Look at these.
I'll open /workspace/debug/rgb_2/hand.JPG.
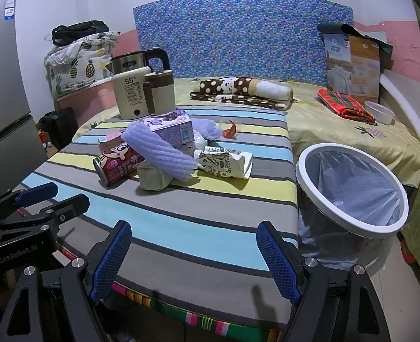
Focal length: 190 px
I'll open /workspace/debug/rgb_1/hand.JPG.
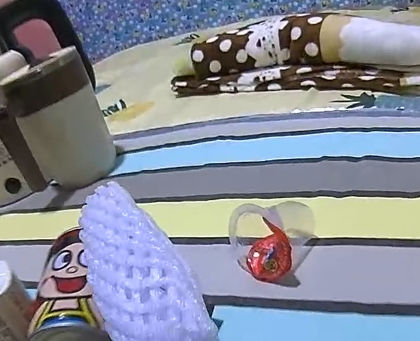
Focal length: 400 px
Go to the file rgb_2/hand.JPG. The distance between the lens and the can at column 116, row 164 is 26 centimeters.
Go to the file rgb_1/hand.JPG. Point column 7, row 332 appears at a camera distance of 18 centimeters.
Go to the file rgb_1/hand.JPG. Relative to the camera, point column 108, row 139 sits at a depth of 42 centimeters.
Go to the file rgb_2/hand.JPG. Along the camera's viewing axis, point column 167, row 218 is 22 centimeters out.
